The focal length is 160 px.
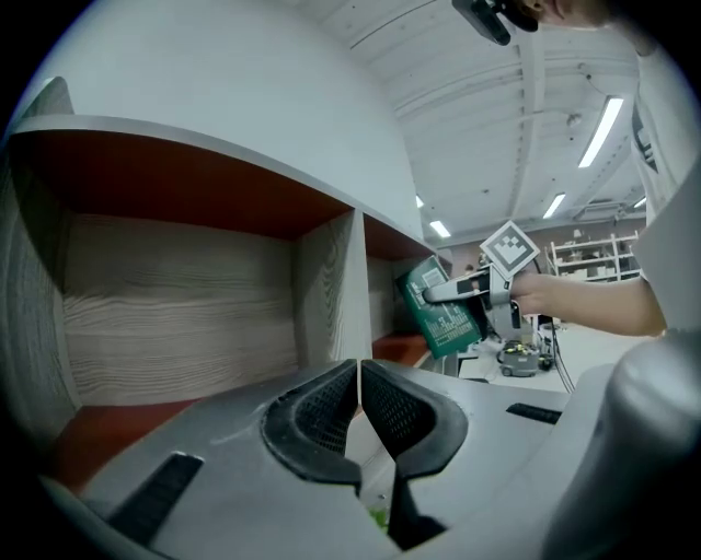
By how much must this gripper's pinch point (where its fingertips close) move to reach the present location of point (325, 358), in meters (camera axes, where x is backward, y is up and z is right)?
(-0.078, -0.041, -0.042)

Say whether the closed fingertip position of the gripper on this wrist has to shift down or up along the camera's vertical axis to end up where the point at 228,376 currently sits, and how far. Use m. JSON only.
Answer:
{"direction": "down", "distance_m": 0.064}

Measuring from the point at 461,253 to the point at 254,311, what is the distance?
208.97 inches

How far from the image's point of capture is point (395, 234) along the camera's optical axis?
0.246m

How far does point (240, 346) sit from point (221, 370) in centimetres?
3.8

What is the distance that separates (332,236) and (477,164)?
3.012 metres

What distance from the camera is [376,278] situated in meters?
0.402

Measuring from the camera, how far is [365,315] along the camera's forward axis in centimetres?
15.5

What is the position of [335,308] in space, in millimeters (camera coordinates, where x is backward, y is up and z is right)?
(-175, -31, -19)

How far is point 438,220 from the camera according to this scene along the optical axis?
373.0cm

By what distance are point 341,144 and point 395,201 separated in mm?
284

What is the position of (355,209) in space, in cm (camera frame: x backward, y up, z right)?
(-15.9, 7.2, 0.2)

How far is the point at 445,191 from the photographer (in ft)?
8.560

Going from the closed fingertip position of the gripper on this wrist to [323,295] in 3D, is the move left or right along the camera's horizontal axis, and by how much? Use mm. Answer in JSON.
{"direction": "left", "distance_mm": 43}

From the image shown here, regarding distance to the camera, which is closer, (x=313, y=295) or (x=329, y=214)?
(x=329, y=214)

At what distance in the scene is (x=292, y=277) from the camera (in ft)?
0.764

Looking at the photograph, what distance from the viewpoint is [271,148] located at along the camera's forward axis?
0.712 feet

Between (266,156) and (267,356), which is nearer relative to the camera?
(266,156)

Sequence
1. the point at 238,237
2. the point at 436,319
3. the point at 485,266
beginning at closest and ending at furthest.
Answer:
the point at 238,237 → the point at 485,266 → the point at 436,319

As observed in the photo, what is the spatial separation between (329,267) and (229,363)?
17.0 centimetres

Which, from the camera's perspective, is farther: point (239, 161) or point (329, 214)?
point (329, 214)

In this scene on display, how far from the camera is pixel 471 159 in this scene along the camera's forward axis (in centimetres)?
175.0

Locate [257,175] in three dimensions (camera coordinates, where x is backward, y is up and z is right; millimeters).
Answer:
(-96, 74, -68)

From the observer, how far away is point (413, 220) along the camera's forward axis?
68.3 cm

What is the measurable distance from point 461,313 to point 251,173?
315 mm

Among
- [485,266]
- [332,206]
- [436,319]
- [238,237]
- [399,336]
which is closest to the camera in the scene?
[332,206]

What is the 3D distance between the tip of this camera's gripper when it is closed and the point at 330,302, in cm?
8.3
